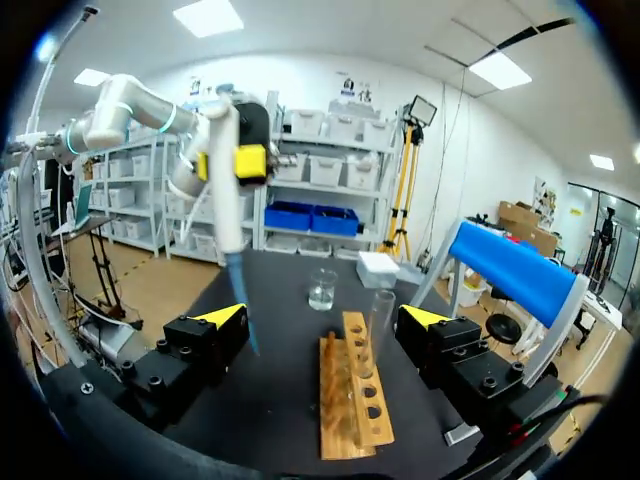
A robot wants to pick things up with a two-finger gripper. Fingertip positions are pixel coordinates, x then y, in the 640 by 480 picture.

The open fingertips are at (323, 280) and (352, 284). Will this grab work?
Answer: No

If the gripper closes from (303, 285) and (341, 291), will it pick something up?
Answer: Yes

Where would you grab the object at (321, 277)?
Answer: [[305, 283], [340, 288]]

